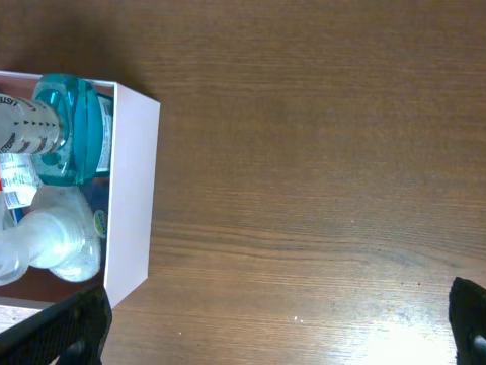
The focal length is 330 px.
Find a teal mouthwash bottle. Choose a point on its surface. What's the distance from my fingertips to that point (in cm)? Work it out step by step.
Where the fingertips would meet: pixel (266, 302), depth: about 9.5 cm
Teal mouthwash bottle: pixel (55, 127), depth: about 20.6 cm
Ahead = object depth - fingertip depth = 20.6 - 9.5 = 11.1 cm
Right of the fingertips: about -13.4 cm
Down from the fingertips: about -6.9 cm
Total distance = sqrt(ahead^2 + right^2 + down^2) = sqrt(11.1^2 + (-13.4)^2 + (-6.9)^2) = 18.7 cm
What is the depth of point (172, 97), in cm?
34.5
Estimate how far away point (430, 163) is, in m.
0.34
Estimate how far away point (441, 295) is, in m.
0.35
